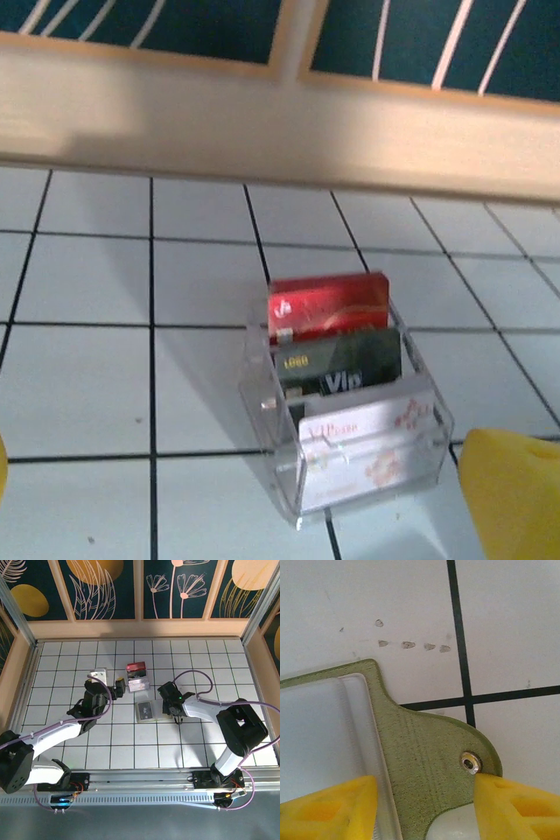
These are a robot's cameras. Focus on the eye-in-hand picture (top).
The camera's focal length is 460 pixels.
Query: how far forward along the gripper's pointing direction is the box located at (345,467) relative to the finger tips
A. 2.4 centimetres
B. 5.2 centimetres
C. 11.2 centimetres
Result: C
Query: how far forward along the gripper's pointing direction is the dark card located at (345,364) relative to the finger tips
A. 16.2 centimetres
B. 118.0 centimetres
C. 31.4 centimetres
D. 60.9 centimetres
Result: A
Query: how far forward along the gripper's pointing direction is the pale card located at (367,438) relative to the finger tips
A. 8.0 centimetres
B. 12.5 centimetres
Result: B
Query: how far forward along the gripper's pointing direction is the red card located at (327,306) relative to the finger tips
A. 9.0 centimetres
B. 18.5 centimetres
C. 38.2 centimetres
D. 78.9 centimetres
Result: B
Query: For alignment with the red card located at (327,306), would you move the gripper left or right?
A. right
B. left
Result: A
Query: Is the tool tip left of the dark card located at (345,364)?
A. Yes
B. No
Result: A
